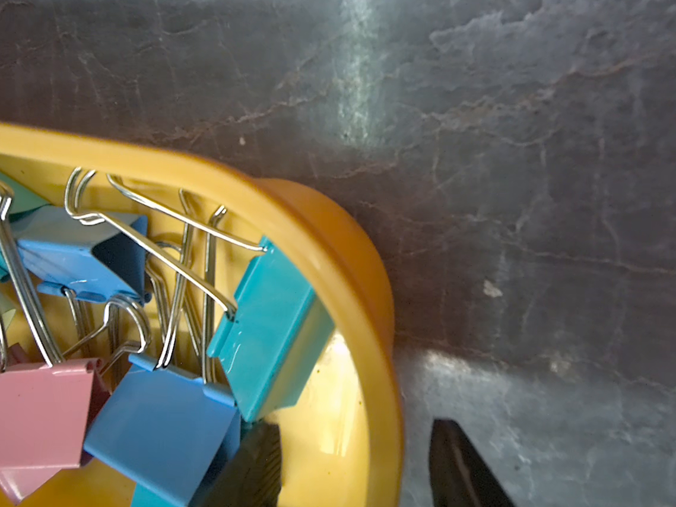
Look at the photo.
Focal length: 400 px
**Hey, is the hand aimed at the blue clip at column 267, row 346 to within about 2 in?
Options: No | Yes**
Yes

**Along the tool's pointing axis, how far past the tip is the blue clip at column 267, row 346?
Options: 1.5 in | 1.0 in**
1.0 in

